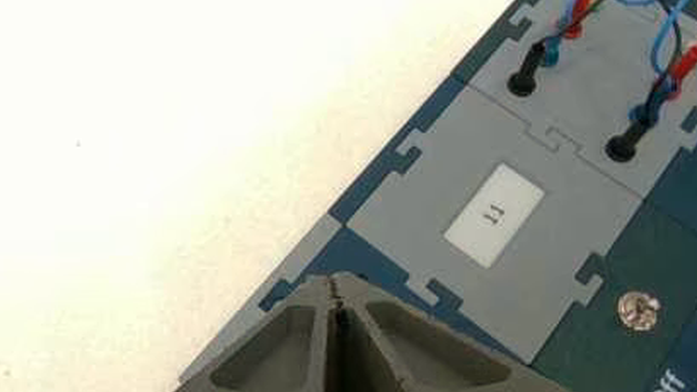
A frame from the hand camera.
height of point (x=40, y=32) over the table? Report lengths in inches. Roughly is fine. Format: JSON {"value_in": 0}
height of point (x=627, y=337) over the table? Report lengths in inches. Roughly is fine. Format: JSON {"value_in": 3}
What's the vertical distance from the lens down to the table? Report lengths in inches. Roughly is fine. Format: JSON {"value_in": 16}
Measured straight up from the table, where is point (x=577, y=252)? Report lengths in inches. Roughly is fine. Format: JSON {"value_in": 3}
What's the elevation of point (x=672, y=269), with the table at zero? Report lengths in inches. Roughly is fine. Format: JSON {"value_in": 3}
